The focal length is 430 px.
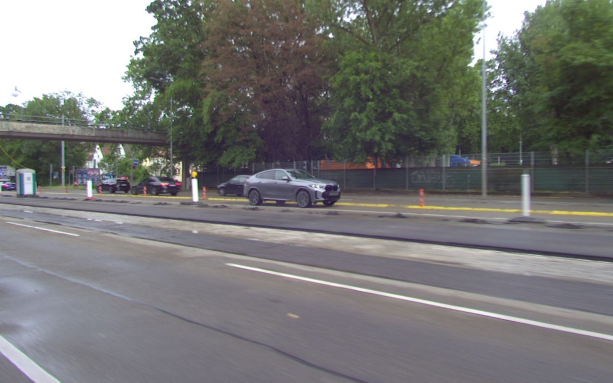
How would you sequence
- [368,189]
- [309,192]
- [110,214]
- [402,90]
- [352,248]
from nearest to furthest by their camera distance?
[352,248], [309,192], [110,214], [402,90], [368,189]

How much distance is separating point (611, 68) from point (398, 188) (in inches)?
518

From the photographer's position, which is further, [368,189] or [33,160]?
[33,160]

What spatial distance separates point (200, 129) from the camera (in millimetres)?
39840

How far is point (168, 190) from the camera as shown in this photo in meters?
30.4

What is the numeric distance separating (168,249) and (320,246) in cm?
356

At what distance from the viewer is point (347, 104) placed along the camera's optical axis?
89.3 ft

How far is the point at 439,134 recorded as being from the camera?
28237 mm

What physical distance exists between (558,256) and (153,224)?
12.7 meters

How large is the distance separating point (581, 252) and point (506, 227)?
3430 millimetres

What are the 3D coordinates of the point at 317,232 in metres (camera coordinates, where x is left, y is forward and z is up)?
(-0.28, 11.41, -1.04)

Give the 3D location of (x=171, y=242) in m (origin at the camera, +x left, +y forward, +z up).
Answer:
(3.42, 10.82, -1.26)

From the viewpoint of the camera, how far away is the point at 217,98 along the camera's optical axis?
34686mm

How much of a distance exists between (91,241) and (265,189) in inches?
359

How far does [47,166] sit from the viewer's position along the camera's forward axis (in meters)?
66.4

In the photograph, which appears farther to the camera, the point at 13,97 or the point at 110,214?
the point at 13,97

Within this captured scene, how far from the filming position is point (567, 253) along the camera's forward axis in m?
7.68

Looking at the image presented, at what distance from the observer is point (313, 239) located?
10611 mm

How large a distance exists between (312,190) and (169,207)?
31.2ft

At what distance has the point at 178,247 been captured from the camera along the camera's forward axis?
397 inches

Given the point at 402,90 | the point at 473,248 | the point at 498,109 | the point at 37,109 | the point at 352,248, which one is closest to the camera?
the point at 473,248

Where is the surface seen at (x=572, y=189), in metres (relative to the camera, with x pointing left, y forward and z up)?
(-13.82, 22.75, 0.12)

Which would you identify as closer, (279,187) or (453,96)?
(279,187)
